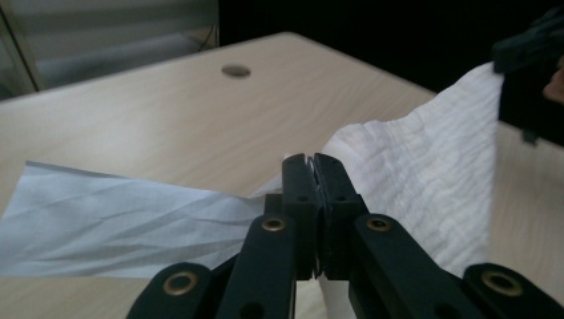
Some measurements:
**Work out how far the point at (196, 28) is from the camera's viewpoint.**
67 inches

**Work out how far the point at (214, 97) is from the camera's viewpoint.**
16 inches

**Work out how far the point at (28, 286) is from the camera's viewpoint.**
8 inches

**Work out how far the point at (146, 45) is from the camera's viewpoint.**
74 inches

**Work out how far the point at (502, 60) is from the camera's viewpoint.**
10 inches

